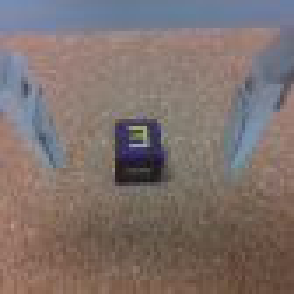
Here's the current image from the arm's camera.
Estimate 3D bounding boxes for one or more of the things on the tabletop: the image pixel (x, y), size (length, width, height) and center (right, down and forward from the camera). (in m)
- purple cube: [138, 141], [0.036, 0.034, 0.036], [-0.006, 0.005, 0.281] m

